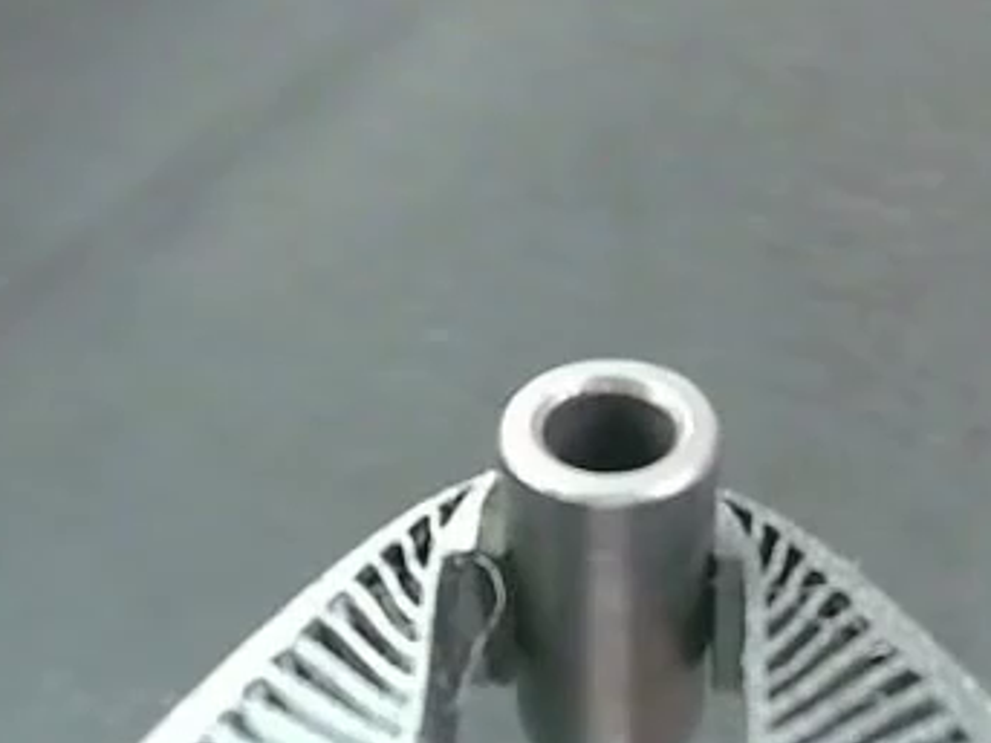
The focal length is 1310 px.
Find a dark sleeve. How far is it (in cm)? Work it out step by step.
Pixel: (605, 608)
Edges: (501, 565), (714, 570)
Span in the image = √((714 − 501)² + (570 − 565)²) = 213 px
Physical span ≈ 2.0 cm
Distance = focal length × physical span / span in the image = 1310 × 2.0 / 213 = 12.3 cm
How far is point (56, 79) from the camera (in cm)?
33.9
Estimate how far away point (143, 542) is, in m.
0.253
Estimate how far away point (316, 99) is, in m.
0.339
